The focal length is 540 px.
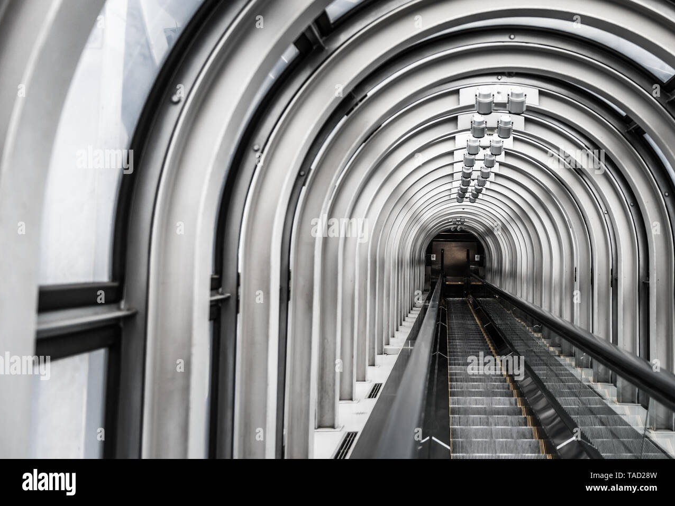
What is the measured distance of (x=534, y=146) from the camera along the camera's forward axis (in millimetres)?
12459

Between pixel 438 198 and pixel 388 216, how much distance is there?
7528 millimetres

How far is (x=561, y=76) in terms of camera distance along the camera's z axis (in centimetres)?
750

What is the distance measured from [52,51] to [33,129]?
281mm

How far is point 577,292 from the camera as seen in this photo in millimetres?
13641

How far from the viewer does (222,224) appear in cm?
473

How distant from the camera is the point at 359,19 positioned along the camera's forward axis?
5.45 m

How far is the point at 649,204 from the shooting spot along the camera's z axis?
912 centimetres

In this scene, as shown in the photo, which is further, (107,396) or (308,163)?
(308,163)

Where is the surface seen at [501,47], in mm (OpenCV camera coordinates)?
(2224, -2787, 7335)

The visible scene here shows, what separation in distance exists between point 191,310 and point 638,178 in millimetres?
8515

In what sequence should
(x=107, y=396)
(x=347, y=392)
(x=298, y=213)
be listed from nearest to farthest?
(x=107, y=396) < (x=298, y=213) < (x=347, y=392)

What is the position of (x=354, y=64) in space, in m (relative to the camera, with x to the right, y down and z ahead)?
(0.18, -1.92, 5.53)

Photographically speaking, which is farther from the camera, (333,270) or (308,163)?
(333,270)

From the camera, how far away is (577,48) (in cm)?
725

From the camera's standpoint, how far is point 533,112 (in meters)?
9.72

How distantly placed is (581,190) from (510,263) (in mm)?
15243

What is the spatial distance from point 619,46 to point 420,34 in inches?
124

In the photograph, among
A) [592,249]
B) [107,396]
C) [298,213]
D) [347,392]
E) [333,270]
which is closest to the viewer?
[107,396]

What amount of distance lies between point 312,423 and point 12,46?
547 cm

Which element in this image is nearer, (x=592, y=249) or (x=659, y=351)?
(x=659, y=351)

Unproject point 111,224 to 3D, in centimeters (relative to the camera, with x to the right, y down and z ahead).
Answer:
(-123, -15, 295)

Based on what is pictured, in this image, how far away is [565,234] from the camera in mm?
14789
